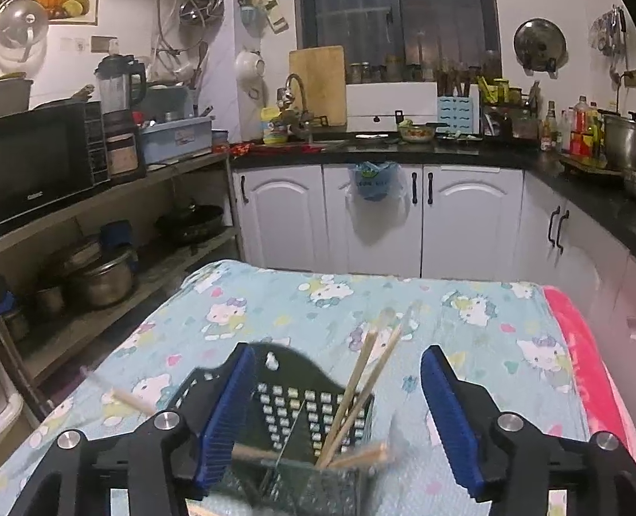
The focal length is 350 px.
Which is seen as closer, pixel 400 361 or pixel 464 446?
pixel 464 446

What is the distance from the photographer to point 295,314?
2.016ft

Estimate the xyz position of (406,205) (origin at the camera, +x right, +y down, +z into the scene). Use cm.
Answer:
(35.4, -21.4, 138.0)

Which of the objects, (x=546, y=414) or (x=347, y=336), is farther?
(x=347, y=336)

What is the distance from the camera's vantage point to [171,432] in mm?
68

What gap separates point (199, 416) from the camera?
7.8cm

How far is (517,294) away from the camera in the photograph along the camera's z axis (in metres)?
0.594

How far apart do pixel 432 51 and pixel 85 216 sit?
6.191ft

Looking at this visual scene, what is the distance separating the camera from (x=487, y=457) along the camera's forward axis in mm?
62

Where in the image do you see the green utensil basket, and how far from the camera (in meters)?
[307,438], 0.286 meters

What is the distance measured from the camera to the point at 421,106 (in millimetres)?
1681

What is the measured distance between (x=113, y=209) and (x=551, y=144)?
205.7 cm

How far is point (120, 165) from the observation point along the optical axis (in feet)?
3.219

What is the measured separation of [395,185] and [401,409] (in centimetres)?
109.9

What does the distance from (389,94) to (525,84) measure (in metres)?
0.749

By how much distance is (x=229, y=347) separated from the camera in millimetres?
542

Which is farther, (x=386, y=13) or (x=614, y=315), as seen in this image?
(x=386, y=13)

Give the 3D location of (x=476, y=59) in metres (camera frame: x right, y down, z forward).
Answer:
(0.848, -1.094, 1.559)
